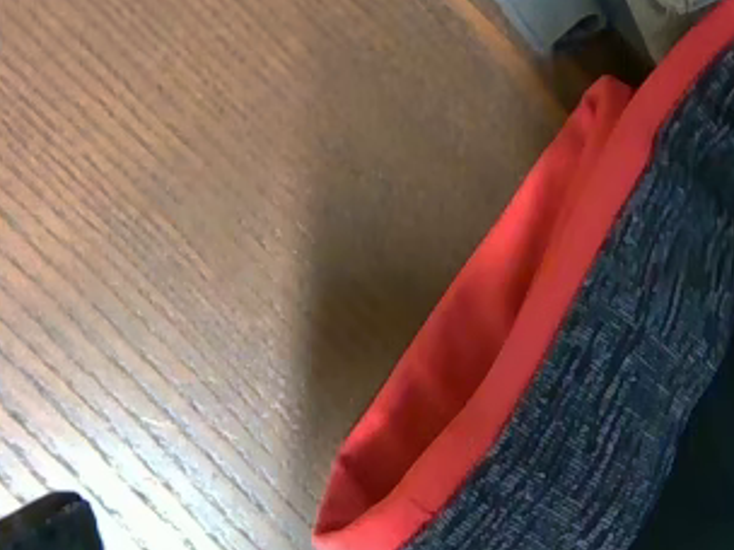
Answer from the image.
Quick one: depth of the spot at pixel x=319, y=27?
I'd say 21.8 centimetres.
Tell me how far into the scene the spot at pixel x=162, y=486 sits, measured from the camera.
I'd say 20.4 centimetres.
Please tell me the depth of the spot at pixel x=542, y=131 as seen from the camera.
That's 21.8 centimetres.
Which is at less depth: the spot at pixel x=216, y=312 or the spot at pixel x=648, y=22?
Should be the spot at pixel x=648, y=22.
